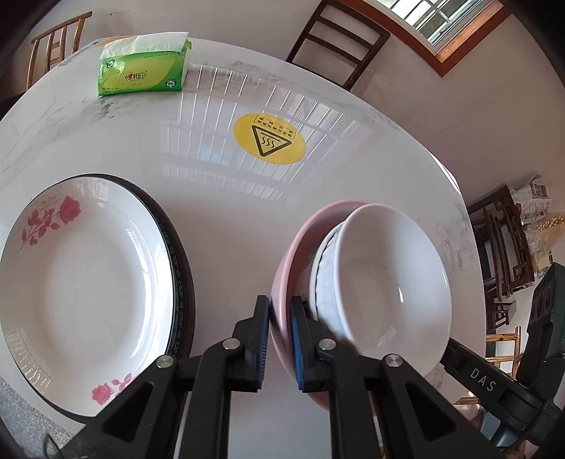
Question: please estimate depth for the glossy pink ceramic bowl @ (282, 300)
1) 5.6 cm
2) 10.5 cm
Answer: 2

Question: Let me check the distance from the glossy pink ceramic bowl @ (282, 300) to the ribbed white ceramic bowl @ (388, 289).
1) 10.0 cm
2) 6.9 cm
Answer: 1

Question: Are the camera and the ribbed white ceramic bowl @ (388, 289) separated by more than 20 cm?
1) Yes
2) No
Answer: 2

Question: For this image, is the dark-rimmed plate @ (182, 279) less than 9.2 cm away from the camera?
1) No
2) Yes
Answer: 1

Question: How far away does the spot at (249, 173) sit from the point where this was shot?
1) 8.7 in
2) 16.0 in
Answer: 1

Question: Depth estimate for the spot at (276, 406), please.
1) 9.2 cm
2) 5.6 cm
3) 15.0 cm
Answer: 3

